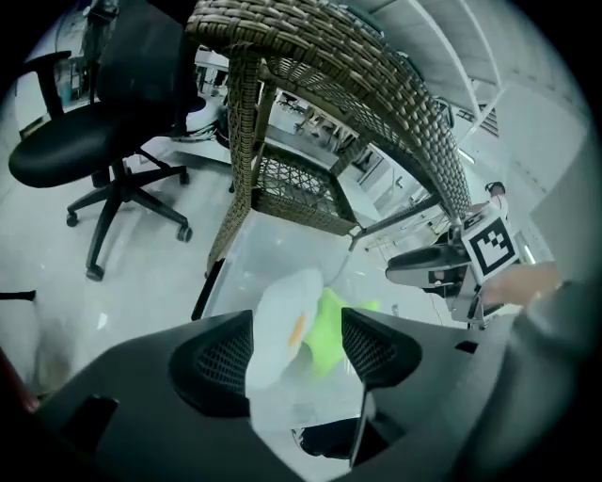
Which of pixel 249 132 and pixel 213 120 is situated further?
pixel 213 120

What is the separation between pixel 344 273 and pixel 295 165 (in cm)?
69.7

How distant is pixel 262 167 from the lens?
1.545ft

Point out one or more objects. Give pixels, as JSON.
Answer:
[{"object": "blurred egg pillow", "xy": [280, 329]}]

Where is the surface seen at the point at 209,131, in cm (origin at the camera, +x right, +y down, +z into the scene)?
(-51.4, -65.4, 62.4)

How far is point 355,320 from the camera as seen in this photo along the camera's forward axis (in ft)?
0.24

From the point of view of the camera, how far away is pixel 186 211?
0.58 meters

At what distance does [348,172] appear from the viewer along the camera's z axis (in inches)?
63.49

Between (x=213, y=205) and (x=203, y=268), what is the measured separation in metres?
0.36

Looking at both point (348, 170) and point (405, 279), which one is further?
point (348, 170)

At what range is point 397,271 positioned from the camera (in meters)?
0.18

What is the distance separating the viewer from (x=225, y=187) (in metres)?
0.77

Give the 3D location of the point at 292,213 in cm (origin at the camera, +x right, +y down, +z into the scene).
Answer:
(-1.3, -8.0, 38.0)

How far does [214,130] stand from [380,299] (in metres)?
1.57

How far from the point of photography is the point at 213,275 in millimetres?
280

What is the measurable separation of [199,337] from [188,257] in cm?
57.9

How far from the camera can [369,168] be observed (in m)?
1.57

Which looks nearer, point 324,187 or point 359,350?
point 359,350
